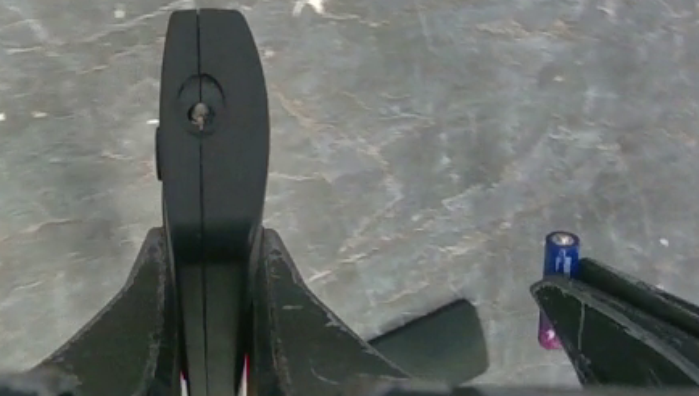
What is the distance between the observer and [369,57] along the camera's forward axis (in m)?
0.281

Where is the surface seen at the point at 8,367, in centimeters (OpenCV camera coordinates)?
(-12.5, 6.3, 24.2)

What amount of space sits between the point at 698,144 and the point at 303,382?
0.347 metres

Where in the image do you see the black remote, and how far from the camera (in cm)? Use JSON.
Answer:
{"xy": [211, 92], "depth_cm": 10.3}

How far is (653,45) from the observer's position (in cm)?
34.5

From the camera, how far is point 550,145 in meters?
0.331

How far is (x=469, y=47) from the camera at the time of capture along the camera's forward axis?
11.83 inches

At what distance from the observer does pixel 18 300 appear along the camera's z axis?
0.238 meters

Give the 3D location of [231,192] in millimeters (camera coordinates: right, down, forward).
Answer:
(-19, -1, 107)

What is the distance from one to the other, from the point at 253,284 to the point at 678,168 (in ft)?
1.022

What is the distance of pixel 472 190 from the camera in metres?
0.317

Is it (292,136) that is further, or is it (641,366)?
(292,136)

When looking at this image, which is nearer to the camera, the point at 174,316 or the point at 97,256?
the point at 174,316

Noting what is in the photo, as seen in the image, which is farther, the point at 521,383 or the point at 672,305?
the point at 521,383

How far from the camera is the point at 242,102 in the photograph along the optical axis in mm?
104

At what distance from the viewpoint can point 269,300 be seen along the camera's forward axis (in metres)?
0.103

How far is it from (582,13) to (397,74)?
9.5 cm

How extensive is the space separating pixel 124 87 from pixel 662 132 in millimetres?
257
